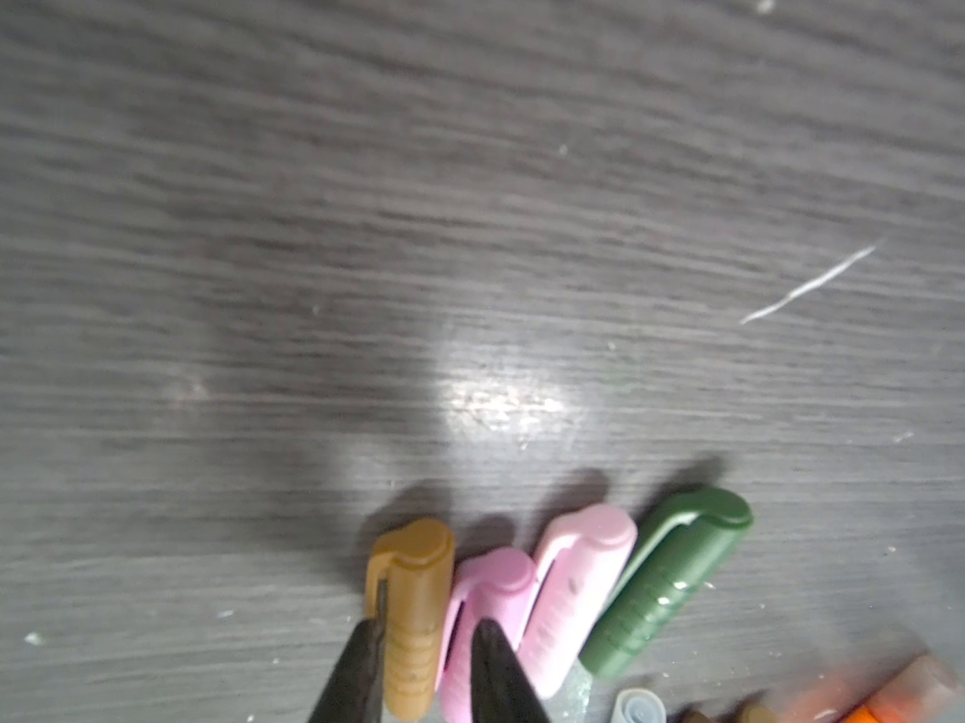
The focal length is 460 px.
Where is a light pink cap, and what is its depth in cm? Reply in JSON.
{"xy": [574, 586], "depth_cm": 9.9}
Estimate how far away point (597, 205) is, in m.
0.066
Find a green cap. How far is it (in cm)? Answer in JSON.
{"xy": [668, 579], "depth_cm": 10.5}
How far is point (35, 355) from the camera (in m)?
0.063
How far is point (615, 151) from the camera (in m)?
0.062
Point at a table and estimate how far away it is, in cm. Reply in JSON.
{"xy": [107, 353], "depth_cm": 6.5}
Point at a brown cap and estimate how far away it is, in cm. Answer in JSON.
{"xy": [411, 600], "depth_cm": 8.9}
